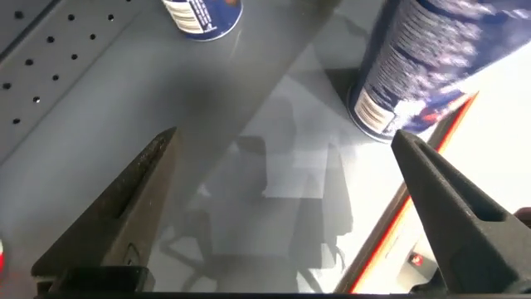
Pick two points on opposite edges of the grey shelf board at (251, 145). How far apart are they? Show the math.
True span ≈ 31.5 cm
Edge pixels: (15, 151), (383, 143)
Span in the image = √((383 − 15)² + (151 − 143)²) = 368 px
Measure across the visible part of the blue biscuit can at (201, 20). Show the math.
True span ≈ 5.6 cm
Edge pixels: (174, 20), (238, 20)
Span in the image = 238 − 174 = 64 px
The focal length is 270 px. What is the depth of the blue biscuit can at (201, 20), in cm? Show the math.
Depth = focal length × true span / span in the image = 270 × 5.6 / 64 = 23.6 cm
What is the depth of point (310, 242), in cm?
19.0
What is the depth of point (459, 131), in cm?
19.7
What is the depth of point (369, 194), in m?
0.194
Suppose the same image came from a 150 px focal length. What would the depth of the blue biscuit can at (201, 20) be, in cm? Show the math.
Depth = focal length × true span / span in the image = 150 × 5.6 / 64 = 13.1 cm
